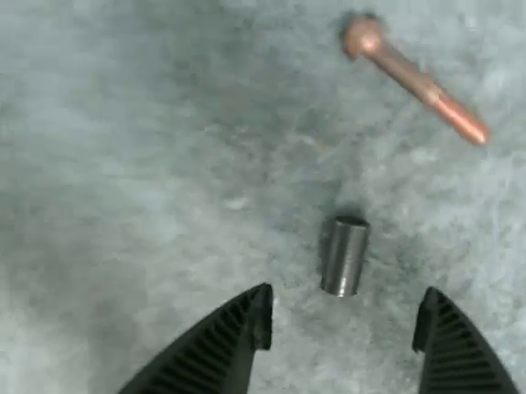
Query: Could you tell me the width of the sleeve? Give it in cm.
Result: approximately 1.6 centimeters
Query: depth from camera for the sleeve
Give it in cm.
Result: approximately 17.6 centimeters
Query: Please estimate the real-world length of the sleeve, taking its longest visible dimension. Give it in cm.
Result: approximately 3.6 centimeters
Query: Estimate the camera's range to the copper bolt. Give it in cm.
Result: approximately 17.0 centimeters
